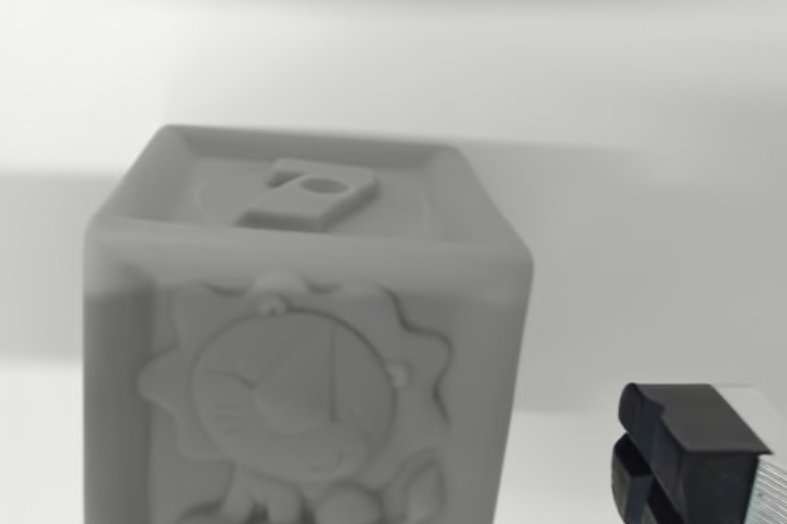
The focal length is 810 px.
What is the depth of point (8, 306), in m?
0.158
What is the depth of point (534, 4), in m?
0.140
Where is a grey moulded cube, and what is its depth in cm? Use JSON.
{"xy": [308, 300], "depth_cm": 10.0}
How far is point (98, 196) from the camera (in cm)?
15.1
